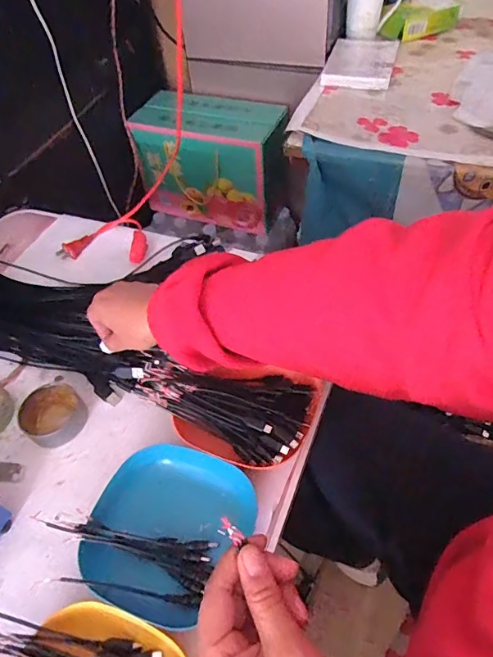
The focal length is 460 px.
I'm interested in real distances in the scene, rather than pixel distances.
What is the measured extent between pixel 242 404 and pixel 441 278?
23.4 cm

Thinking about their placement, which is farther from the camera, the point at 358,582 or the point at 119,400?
the point at 358,582

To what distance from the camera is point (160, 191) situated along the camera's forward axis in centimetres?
111.2

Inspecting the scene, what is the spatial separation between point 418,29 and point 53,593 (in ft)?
3.81

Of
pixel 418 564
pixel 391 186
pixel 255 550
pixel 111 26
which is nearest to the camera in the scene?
pixel 255 550

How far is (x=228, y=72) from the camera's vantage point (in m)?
0.99

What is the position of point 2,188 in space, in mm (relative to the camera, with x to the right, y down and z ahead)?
(-485, -277, 909)

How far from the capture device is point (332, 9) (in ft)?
2.85

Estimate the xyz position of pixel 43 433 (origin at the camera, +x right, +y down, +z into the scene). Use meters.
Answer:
(-0.214, 0.111, 0.484)

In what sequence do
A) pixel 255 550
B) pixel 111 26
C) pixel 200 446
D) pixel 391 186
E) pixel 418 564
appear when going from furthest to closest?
pixel 111 26, pixel 391 186, pixel 418 564, pixel 200 446, pixel 255 550

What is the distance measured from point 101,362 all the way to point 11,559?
0.20 metres

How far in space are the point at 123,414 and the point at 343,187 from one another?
52.5 cm

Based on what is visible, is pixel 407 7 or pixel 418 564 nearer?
pixel 418 564

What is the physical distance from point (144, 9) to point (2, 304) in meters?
0.70

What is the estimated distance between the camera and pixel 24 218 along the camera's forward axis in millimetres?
730

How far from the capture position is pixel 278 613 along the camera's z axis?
26.3cm

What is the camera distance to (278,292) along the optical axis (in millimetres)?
376

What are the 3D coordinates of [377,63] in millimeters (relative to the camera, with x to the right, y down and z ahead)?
(252, -508, 879)

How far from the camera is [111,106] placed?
91.7 cm

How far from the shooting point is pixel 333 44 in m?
0.94

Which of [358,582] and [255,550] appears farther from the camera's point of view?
[358,582]

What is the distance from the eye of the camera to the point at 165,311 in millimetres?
404

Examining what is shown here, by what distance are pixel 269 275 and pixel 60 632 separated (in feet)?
1.05
